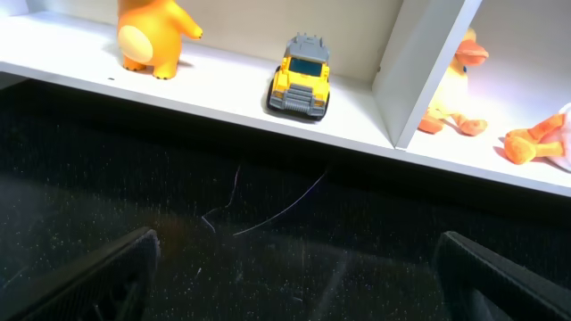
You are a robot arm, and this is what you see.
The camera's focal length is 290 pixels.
From the viewpoint of this photo, the truck at (302, 75) is 276 mm away.
The Euclidean distance from the shelf at (223, 102) to the soft duck at (451, 89) measures 260 mm.
Between the orange duck at (153, 36) and the soft duck at (451, 89), the one closer to the camera is the orange duck.
Checking point (110, 275) against the shelf at (223, 102), the one with less depth is point (110, 275).
The distance from the camera to the table at (267, 222) comes out to 301 mm.
